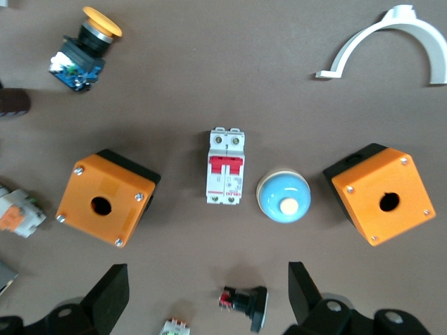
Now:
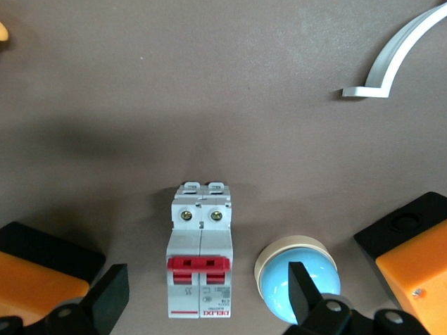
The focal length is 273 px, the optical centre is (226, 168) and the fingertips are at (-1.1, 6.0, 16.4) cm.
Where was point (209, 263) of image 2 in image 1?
[231, 161]
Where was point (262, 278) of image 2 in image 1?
[261, 192]
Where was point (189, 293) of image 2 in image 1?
[218, 180]
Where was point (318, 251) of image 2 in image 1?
[298, 177]
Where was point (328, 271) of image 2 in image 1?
[304, 190]
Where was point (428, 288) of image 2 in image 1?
[356, 188]
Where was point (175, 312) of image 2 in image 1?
[210, 192]
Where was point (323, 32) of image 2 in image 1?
[304, 37]
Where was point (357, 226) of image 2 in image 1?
[325, 164]
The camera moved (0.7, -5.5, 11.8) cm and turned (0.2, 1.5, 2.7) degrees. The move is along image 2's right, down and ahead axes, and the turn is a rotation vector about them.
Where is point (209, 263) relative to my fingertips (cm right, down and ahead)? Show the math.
Match in image 1: (231, 161)
Lens distortion: small
With the camera's turn undone = (231, 161) rotated by (-0.2, -1.5, -2.7) degrees = (224, 162)
Parallax in y = 162 − 263 = -101 px
Pixels from centre = 162 − 168 = -6 px
Depth = (focal length × move down − pixels from centre × move ahead) / parallax = (273 × (-5.5) − (-6) × 11.8) / (-101) = (-1501.5 − (-70.8)) / (-101) = -1430.7 / (-101) = 14.2 cm
Right of the camera = (x − centre x) × depth / focal length = (209 − 226) × 14.2 / 273 = -0.9 cm
Down from the camera = (y − centre y) × depth / focal length = (263 − 168) × 14.2 / 273 = 4.9 cm
Offset = (right, down, depth) − fingertips = (-0.9, 4.9, 14.2) − (-1.1, 6.0, 16.4) = (0.2, -1.1, -2.2) cm
Would the fingertips close on that exact spot? maybe
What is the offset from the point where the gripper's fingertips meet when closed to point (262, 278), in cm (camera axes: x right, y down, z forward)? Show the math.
Match in image 1: (261, 192)
Lens distortion: small
With the camera's turn undone = (261, 192) rotated by (-0.2, -1.5, -2.7) degrees = (255, 191)
Parallax in y = 191 − 278 = -87 px
Pixels from centre = 191 − 168 = 23 px
Depth = (focal length × move down − pixels from centre × move ahead) / parallax = (273 × (-5.5) − 23 × 11.8) / (-87) = (-1501.5 − 271.4) / (-87) = -1772.9 / (-87) = 20.4 cm
Right of the camera = (x − centre x) × depth / focal length = (262 − 226) × 20.4 / 273 = 2.7 cm
Down from the camera = (y − centre y) × depth / focal length = (278 − 168) × 20.4 / 273 = 8.2 cm
Offset = (right, down, depth) − fingertips = (2.7, 8.2, 20.4) − (-1.1, 6.0, 16.4) = (3.8, 2.2, 4.0) cm
Would the fingertips close on that exact spot? no
